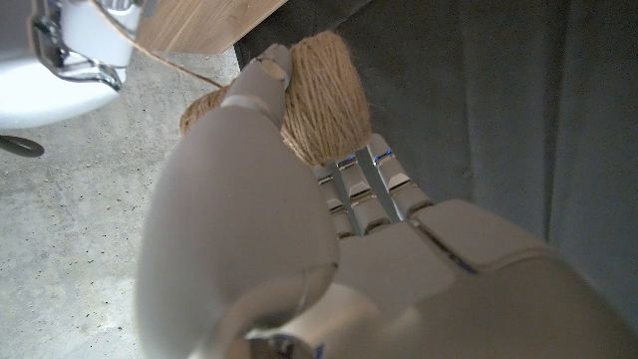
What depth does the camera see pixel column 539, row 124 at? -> Around 27.1 centimeters.
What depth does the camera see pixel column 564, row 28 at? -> Around 23.9 centimeters.
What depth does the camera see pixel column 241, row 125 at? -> Around 6.0 centimeters.
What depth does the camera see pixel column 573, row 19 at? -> Around 23.3 centimeters.
